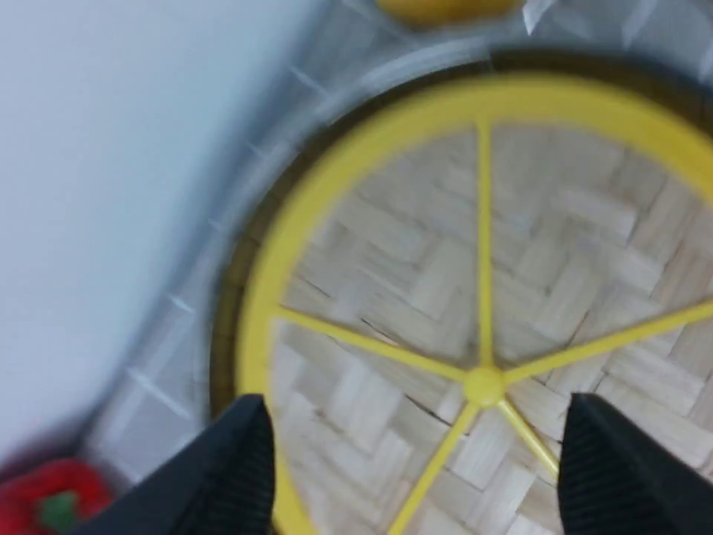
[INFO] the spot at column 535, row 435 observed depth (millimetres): 289
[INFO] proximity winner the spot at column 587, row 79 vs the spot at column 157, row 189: spot at column 587, row 79
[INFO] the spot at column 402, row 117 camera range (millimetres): 307
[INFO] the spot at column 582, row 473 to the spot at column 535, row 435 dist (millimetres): 196
